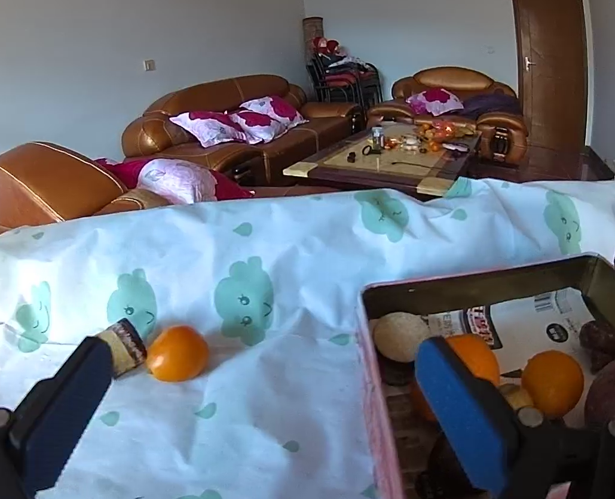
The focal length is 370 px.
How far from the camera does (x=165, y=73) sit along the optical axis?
2.509 m

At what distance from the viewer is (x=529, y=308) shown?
234 mm

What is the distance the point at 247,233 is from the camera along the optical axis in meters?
0.274

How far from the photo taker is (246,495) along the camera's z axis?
0.470 feet

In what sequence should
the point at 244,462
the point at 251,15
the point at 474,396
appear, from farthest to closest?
the point at 251,15 → the point at 244,462 → the point at 474,396

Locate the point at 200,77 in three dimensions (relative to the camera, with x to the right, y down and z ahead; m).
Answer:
(-0.901, -1.497, 2.830)

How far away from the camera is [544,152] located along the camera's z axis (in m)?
3.404

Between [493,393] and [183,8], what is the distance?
335.7 cm

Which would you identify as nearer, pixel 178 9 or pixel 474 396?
pixel 474 396

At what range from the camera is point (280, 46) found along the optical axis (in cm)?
368.1

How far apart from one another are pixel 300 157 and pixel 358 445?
8.312ft

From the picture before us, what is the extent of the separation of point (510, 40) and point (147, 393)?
449.9 centimetres

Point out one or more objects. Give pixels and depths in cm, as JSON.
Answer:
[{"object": "brown door", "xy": [552, 54], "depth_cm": 298.1}, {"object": "coffee table", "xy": [387, 160], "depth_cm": 169.6}, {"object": "white cloth", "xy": [249, 430], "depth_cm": 17.8}, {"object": "single orange", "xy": [177, 353], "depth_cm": 20.5}]

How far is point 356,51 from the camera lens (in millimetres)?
3973

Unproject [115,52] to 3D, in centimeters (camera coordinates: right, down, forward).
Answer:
(-134.5, -142.5, 207.6)

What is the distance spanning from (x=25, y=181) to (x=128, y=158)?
5.056ft

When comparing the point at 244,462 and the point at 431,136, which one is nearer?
the point at 244,462

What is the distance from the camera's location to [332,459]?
0.163 metres
